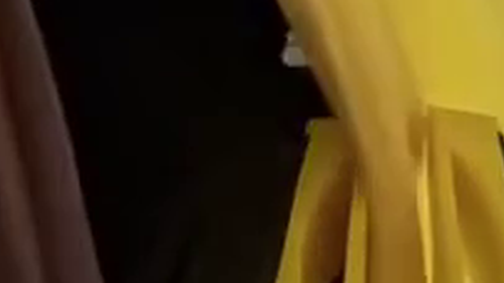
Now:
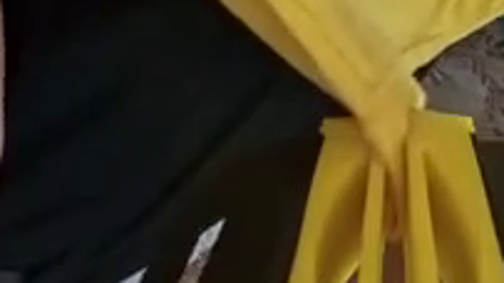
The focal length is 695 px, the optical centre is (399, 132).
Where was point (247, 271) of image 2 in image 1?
on the gripper
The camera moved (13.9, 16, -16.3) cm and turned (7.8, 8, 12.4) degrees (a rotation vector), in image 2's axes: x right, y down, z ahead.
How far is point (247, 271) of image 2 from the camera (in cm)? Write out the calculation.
Same point in image 1: it moves with the camera, so can't triangulate
Estimated depth ≈ 8.4 cm
